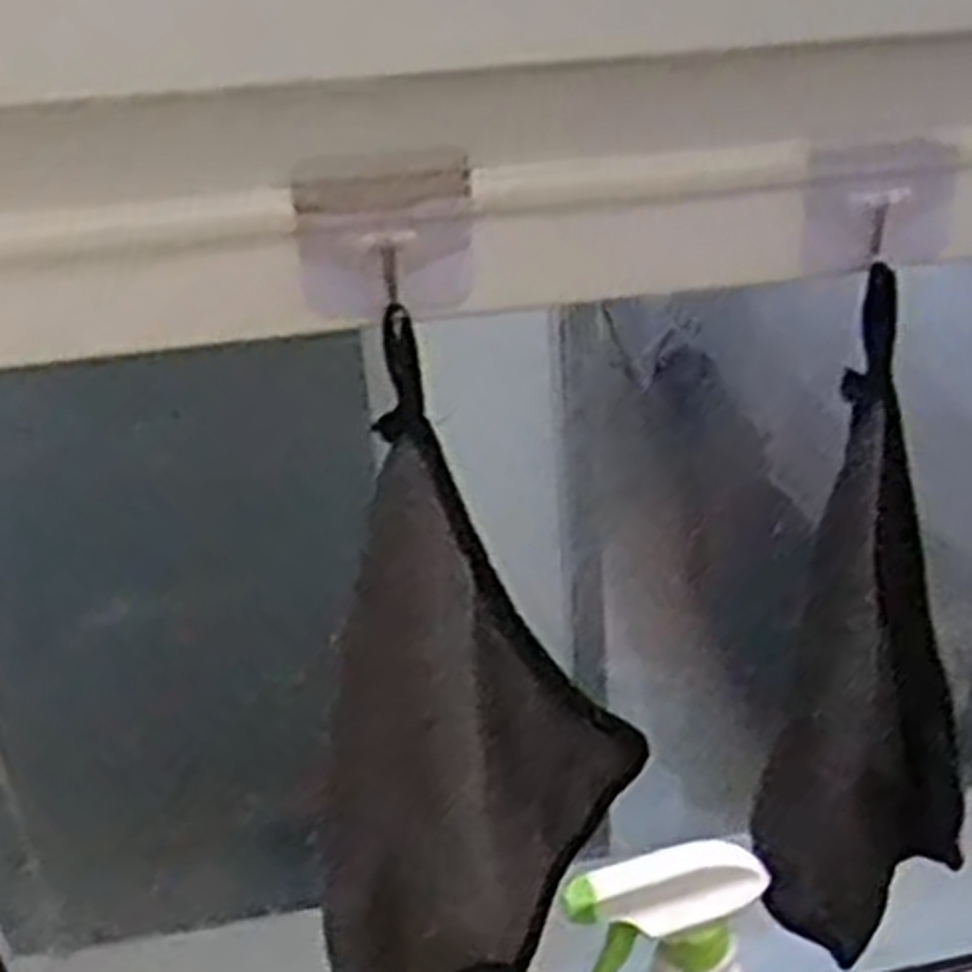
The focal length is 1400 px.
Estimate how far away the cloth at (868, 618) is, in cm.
58.4
